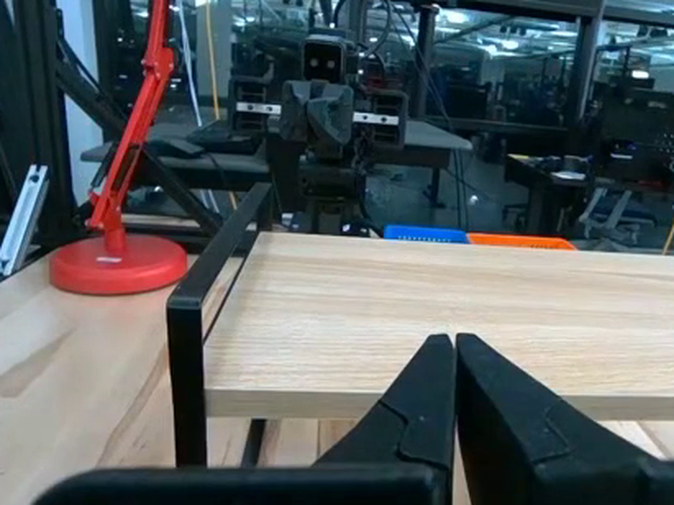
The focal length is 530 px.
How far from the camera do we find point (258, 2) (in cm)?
365.2

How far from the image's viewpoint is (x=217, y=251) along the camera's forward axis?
221mm

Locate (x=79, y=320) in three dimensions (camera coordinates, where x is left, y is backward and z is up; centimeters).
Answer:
(25.3, -56.4, -6.8)

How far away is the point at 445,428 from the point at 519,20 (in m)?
4.022

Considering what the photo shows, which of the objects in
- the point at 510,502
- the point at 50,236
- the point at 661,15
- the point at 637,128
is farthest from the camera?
the point at 661,15

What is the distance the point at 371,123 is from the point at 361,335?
0.398 metres

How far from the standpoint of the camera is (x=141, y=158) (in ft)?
2.445

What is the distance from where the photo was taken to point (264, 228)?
15.05 inches

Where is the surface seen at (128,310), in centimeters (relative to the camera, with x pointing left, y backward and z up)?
(21.5, -59.0, -6.2)

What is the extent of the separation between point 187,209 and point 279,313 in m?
0.558

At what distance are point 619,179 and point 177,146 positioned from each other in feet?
6.998

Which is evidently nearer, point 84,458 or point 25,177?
point 84,458

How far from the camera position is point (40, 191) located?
73.4 centimetres

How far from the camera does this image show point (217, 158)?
117.0 cm

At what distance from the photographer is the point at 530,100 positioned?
367.1cm

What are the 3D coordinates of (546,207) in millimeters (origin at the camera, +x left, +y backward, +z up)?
(-1205, -2931, 260)

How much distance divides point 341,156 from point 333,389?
1.768 feet

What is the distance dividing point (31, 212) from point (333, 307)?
59.8 cm

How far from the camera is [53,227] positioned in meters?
0.768

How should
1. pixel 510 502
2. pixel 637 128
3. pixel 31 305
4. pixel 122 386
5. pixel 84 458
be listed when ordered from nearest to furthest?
pixel 510 502, pixel 84 458, pixel 122 386, pixel 31 305, pixel 637 128

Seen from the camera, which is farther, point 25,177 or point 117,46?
point 117,46

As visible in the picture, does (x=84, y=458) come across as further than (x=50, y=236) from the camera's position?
No

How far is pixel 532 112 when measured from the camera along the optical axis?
3689mm
